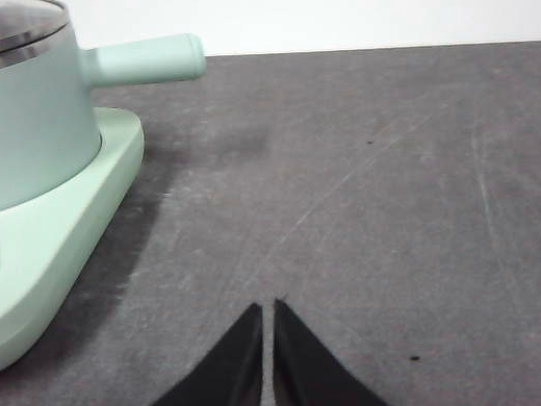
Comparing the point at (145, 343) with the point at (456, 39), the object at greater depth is the point at (456, 39).
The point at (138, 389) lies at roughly 236 millimetres from the camera.
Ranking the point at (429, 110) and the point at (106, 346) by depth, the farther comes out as the point at (429, 110).
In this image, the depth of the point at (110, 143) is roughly 345 millimetres.
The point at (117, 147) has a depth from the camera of 341 millimetres.
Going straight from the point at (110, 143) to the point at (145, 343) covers 156 millimetres.
